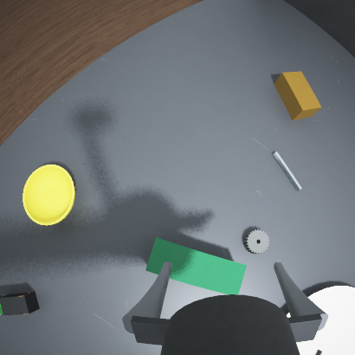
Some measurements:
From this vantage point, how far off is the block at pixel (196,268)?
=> 26.0 cm
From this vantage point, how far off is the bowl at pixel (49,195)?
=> 31.6 cm
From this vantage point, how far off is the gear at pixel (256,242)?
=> 32.1 cm
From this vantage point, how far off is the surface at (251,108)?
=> 38.3 cm
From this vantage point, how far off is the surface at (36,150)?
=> 33.7 cm
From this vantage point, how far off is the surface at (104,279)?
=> 29.5 cm
